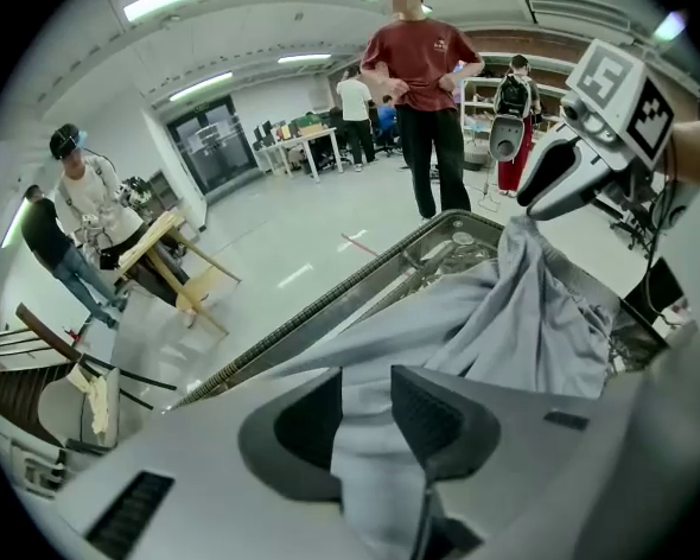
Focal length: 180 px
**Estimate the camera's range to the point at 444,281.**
7.3 in.

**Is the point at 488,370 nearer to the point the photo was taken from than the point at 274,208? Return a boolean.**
True

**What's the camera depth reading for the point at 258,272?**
56.7 in.

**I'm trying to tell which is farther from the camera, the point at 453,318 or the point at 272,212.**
The point at 272,212.

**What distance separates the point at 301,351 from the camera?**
7.5 in.

